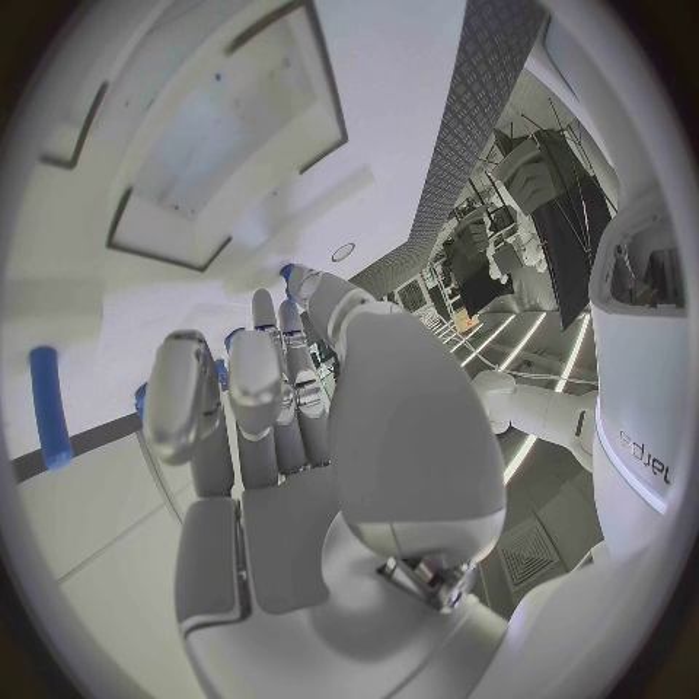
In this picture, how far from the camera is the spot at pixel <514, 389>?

roughly 34.5 cm

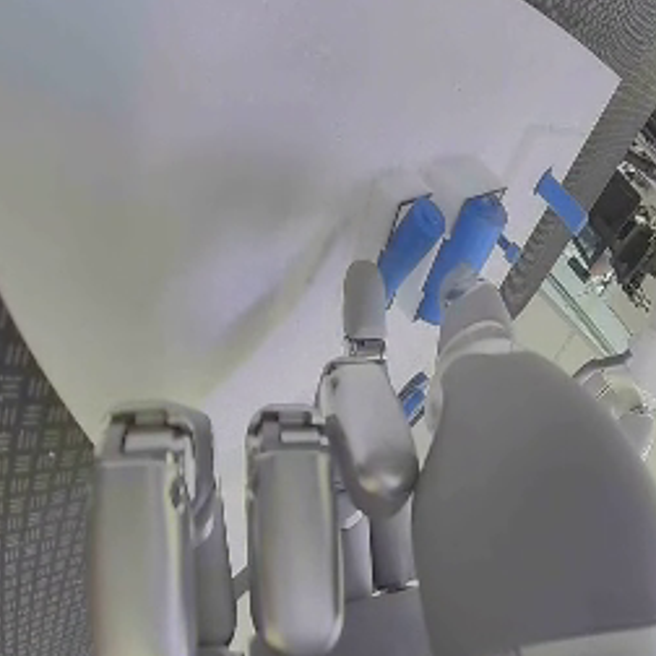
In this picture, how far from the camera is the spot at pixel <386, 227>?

roughly 13.0 cm

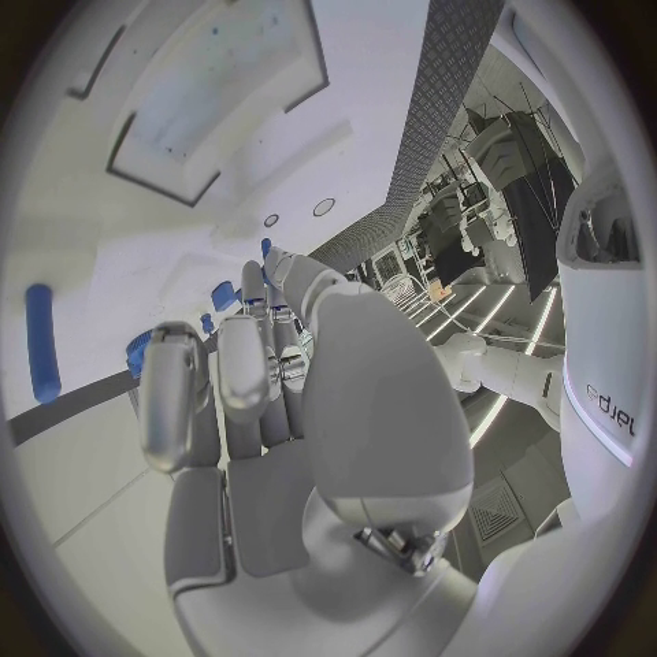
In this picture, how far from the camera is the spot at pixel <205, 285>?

roughly 15.1 cm

